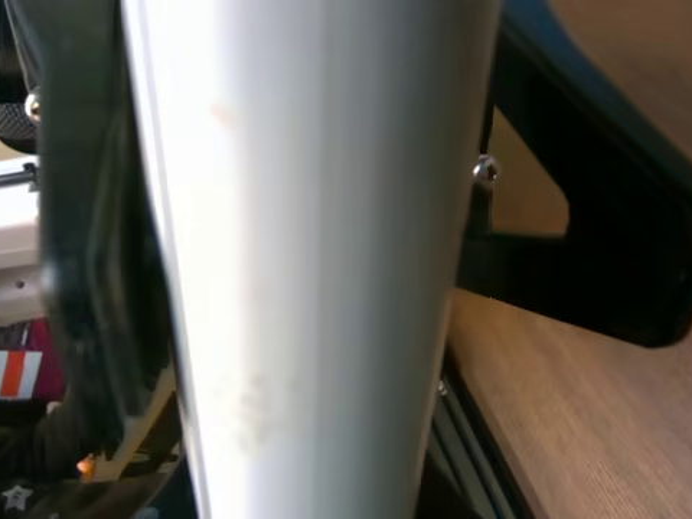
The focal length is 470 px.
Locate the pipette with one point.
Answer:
(306, 258)

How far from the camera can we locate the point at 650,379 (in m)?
0.279

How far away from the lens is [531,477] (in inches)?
12.72

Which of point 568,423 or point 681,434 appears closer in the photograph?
point 681,434

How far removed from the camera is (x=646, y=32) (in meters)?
0.317

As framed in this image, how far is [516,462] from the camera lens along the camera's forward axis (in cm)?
33.3

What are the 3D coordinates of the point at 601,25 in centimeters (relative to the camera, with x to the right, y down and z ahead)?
(17.5, -16.2, 34.2)

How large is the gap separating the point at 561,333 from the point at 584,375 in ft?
0.097

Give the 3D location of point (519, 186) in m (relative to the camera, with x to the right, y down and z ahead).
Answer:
(0.131, -0.055, 0.372)

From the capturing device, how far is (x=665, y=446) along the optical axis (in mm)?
268

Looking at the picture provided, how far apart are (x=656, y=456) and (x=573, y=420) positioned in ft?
0.154

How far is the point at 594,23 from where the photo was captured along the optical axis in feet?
1.140

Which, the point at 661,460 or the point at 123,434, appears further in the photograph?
the point at 661,460

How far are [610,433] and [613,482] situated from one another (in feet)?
0.088

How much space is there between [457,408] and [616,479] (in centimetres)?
11.0

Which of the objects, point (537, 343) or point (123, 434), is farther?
point (537, 343)

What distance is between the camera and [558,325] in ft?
1.076

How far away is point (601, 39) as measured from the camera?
13.40 inches
